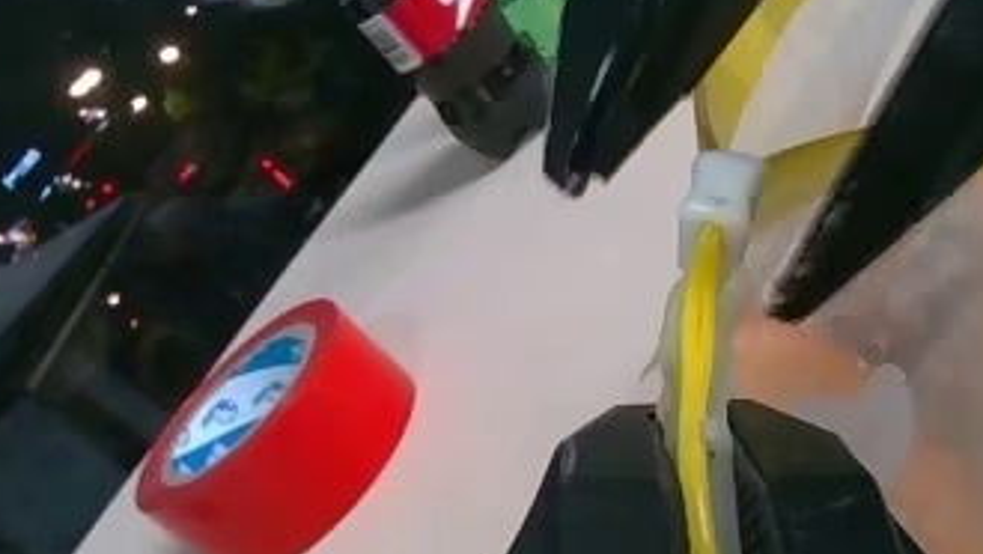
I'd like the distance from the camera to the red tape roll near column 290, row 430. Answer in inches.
about 16.2 inches

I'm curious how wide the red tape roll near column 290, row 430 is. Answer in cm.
about 9.7 centimeters

